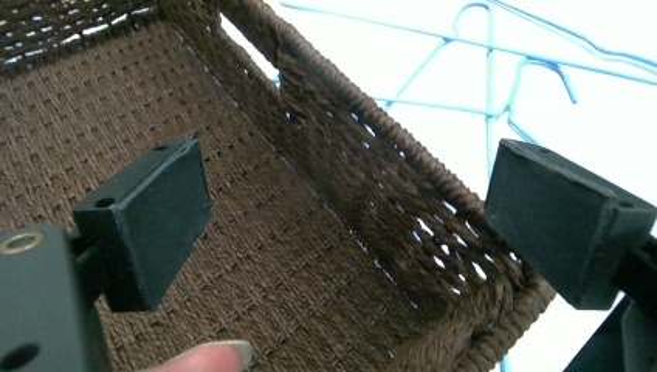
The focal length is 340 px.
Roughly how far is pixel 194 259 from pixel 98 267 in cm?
15.3

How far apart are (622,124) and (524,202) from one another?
1.005 ft

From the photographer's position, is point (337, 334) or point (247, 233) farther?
point (247, 233)

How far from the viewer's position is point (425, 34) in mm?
340

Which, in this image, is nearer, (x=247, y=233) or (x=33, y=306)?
(x=33, y=306)

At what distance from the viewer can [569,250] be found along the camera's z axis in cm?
6.9

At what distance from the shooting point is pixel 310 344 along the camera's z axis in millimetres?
189

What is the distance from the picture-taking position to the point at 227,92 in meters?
0.280

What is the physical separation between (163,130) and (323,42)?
0.170 m

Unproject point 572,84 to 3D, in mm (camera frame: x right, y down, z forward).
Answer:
(233, -96, 315)

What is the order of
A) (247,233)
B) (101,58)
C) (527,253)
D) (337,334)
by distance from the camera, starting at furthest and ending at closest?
(101,58) → (247,233) → (337,334) → (527,253)

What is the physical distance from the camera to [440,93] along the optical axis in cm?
30.0

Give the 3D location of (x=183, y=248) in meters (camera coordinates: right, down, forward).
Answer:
(-0.037, 0.016, 0.085)

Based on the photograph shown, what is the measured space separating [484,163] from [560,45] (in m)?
0.189

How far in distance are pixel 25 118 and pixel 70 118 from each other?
3.3 cm

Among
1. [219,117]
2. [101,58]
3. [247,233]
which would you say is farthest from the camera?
[101,58]

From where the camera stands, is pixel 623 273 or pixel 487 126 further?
pixel 487 126

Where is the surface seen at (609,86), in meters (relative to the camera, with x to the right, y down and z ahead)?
(0.269, -0.094, 0.316)

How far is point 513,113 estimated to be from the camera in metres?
0.292

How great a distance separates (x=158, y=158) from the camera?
80 millimetres

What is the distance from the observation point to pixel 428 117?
0.936ft

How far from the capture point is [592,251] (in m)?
0.064

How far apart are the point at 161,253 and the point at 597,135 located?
1.136 ft
